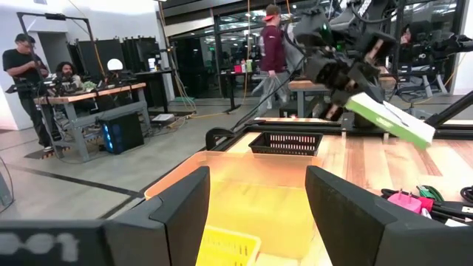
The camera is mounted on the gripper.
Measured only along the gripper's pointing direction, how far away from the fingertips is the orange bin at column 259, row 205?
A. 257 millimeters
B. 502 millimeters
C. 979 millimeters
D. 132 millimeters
A.
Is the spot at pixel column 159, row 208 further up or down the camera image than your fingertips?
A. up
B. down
B.
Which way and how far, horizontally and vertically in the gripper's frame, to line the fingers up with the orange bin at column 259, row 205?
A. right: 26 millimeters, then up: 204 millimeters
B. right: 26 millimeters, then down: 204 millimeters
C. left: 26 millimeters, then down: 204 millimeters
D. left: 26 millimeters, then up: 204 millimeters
B.
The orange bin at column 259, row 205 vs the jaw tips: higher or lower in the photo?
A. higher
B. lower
B.
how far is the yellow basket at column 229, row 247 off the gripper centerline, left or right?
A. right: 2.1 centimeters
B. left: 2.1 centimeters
B.
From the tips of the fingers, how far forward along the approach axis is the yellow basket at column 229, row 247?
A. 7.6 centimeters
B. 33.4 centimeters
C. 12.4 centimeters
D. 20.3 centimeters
C.
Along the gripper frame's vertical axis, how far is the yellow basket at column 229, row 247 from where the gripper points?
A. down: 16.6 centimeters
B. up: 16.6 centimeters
A.
